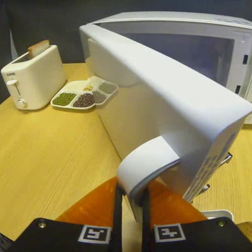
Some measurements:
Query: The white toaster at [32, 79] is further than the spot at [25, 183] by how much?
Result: 0.140 meters
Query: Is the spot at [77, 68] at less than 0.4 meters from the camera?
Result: nope
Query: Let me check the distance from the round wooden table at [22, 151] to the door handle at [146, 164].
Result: 0.369 meters
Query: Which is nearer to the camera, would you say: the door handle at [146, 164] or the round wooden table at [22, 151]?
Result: the door handle
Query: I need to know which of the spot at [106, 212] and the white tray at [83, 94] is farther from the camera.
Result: the white tray at [83, 94]
